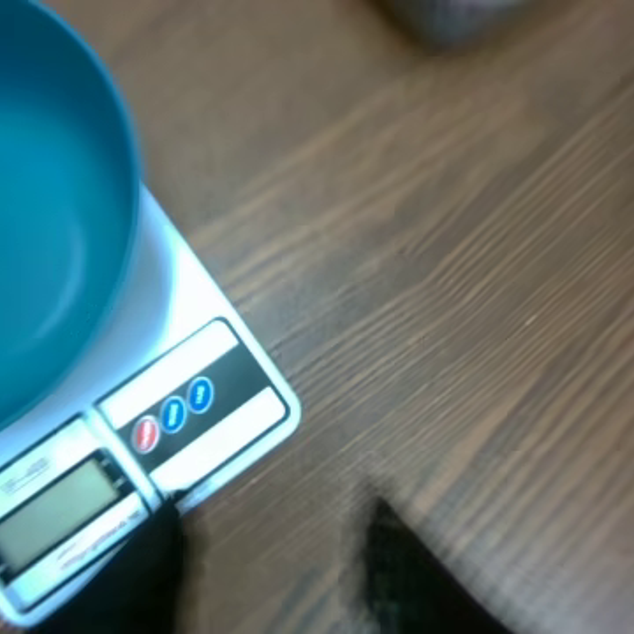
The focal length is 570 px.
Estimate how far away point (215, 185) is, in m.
0.292
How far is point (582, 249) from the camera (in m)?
0.298
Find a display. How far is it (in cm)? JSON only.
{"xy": [73, 501], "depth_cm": 24.3}
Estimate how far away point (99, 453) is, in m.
0.246
